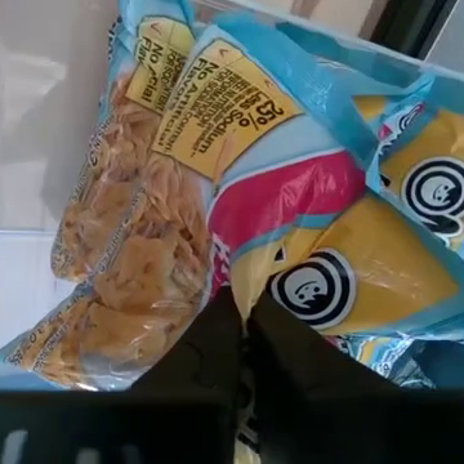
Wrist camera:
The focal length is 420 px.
Aligning with the packet at x=151, y=40. Lateral correction? Vertical correction?
Answer: Left 2.5 cm / up 6.7 cm
Robot self-check: advance 1.9 cm in gripper direction; still short of the packet at x=151, y=40?
Answer: Yes
